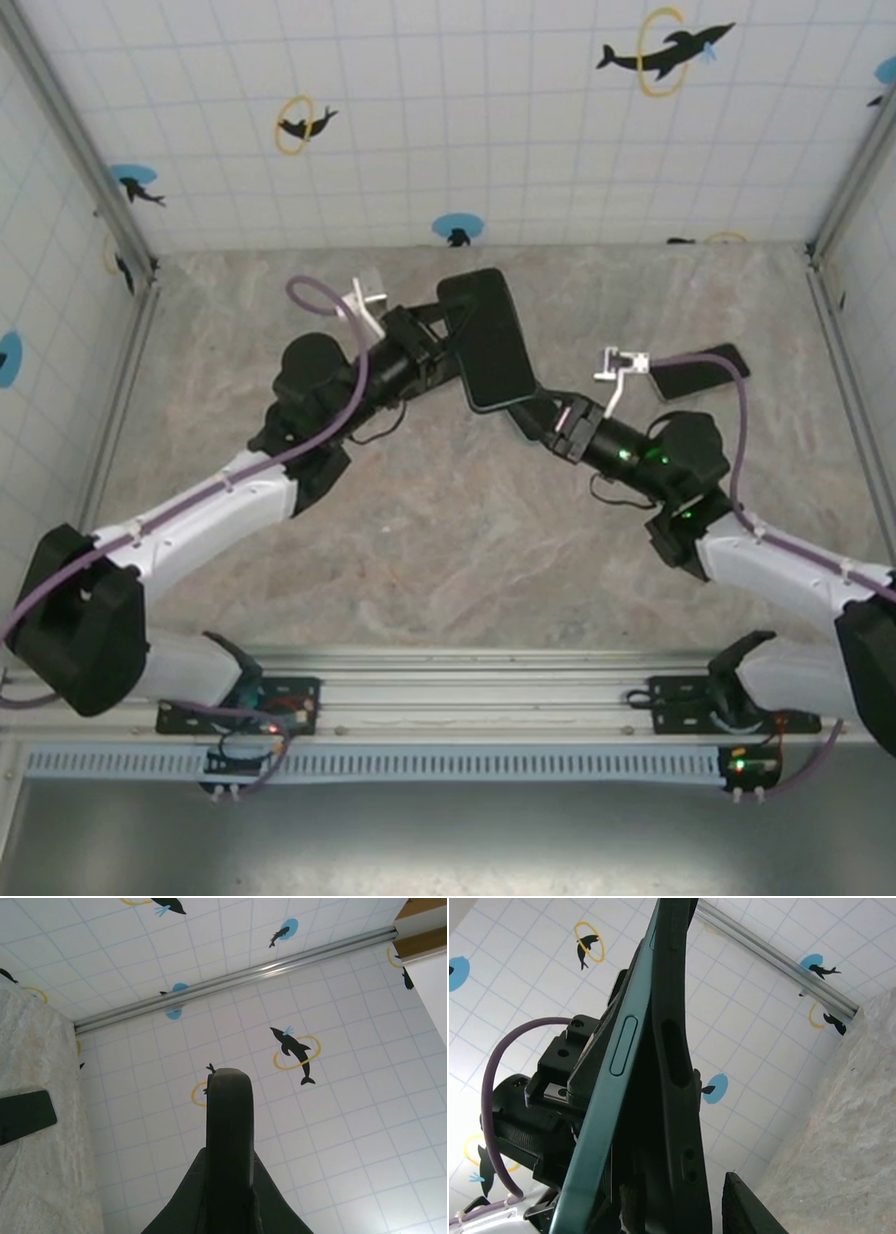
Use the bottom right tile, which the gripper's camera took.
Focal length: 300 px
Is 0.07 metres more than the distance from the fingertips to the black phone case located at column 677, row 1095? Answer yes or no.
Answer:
Yes.
